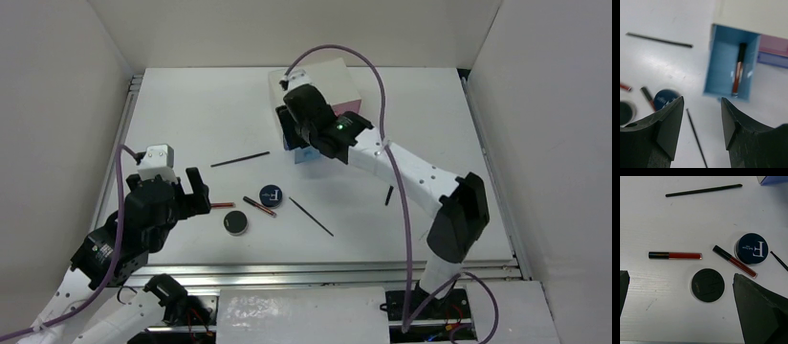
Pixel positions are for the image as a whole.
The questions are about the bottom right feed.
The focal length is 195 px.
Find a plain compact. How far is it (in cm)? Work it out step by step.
Position in the image: (708, 284)
Edges: (707, 268), (707, 302)
Span in pixels = 302 - 268 = 34 px
Real span ≈ 6.1 cm
Depth = focal length · real span / span in pixels = 195 · 6.1 / 34 = 35.0 cm
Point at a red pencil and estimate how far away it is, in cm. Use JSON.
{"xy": [675, 255], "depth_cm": 38.1}
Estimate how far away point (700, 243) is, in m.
0.40
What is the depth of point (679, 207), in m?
0.41
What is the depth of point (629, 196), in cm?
40.5
